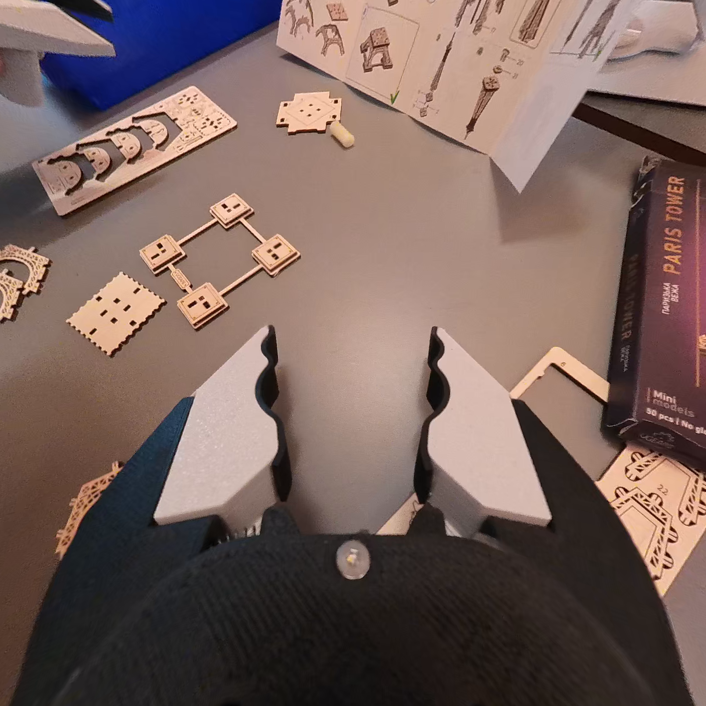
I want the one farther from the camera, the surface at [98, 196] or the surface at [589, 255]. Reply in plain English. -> The surface at [98, 196] is the more distant one.
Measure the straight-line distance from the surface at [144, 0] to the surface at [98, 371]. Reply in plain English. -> Just about 33.9 cm.
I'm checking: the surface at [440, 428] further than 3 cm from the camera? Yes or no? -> Yes
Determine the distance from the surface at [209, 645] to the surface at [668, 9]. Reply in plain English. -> 53.9 cm
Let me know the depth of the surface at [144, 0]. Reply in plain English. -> The camera is 26.5 cm from the surface at [144, 0].
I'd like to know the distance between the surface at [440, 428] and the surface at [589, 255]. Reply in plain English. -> About 18.6 cm apart.
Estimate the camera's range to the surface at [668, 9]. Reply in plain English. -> It's roughly 27.9 cm from the lens.
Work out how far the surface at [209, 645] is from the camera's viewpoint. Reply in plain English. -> Somewhere near 4.1 cm.
